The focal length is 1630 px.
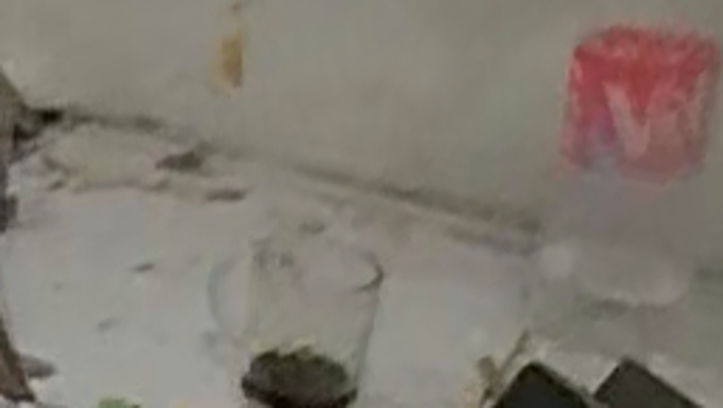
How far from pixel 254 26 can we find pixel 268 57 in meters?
0.032

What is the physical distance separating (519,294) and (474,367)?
0.061 m

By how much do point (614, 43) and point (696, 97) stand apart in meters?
0.058

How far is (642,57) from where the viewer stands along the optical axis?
90.2 centimetres

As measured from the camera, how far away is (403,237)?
1.138m

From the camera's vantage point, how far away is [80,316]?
3.089ft

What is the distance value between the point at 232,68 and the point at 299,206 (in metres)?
0.143

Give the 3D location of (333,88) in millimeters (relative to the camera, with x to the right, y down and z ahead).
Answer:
(-21, -87, 1224)

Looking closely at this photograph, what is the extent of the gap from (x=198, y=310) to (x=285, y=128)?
1.000ft

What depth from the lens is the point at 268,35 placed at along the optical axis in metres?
1.189

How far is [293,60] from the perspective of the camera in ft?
3.966

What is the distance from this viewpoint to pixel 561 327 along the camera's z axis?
915 millimetres

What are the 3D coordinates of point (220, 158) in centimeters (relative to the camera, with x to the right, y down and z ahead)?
(-10.3, -3.3, 119.1)

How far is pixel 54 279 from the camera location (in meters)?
0.989

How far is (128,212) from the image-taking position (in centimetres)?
110.3

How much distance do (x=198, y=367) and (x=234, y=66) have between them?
1.194ft

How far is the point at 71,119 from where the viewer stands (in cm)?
119.7

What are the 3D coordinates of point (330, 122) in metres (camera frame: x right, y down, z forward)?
(-0.023, -0.061, 1.219)
